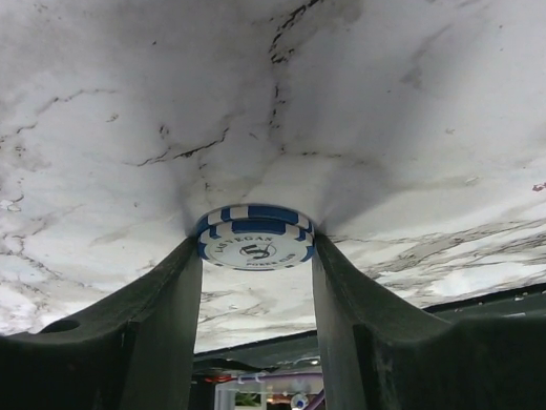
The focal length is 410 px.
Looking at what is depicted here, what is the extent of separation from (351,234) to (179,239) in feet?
0.20

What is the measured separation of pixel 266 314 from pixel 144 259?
11.0 centimetres

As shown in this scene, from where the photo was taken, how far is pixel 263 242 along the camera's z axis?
13.3 centimetres

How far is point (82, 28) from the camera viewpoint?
0.07 meters

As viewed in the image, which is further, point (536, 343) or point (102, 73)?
point (102, 73)

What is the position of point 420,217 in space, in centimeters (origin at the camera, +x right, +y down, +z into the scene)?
(4.8, 0.4, 13.3)

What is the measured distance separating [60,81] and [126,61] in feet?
0.05

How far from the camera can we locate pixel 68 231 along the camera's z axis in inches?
5.56

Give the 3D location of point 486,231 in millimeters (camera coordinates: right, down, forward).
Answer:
(76, 9, 145)

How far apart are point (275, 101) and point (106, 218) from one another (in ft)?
0.25

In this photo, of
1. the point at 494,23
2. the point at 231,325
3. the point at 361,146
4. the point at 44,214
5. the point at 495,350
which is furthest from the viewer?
the point at 231,325

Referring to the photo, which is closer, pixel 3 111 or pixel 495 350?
pixel 495 350

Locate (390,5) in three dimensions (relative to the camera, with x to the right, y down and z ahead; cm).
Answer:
(1.9, -3.1, 6.4)

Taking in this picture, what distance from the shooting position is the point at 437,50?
0.07 meters

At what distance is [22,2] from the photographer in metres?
0.06

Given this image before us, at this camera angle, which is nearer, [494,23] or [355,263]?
[494,23]

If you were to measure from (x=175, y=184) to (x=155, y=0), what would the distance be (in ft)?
0.19

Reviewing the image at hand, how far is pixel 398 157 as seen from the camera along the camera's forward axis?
0.10 m

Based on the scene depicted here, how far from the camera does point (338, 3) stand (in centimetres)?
6.3

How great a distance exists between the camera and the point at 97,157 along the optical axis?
10.1 cm

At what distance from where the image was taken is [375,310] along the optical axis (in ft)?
0.27

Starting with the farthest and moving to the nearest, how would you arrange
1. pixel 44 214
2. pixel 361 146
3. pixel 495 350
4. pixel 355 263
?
1. pixel 355 263
2. pixel 44 214
3. pixel 361 146
4. pixel 495 350
